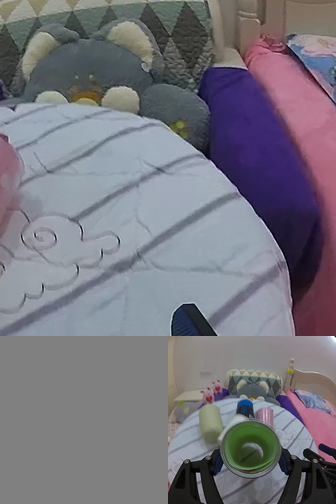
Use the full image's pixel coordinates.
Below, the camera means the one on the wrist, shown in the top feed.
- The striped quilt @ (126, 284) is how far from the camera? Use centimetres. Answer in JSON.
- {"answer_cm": 19.4}
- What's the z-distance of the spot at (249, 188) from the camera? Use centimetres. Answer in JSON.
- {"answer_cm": 54.1}
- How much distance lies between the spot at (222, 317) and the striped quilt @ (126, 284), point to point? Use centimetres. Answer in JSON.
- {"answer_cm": 6.4}
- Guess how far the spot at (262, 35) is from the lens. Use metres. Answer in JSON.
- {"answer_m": 1.048}
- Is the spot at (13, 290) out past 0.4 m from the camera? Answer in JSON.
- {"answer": false}
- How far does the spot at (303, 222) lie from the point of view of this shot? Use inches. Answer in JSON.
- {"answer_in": 19.4}
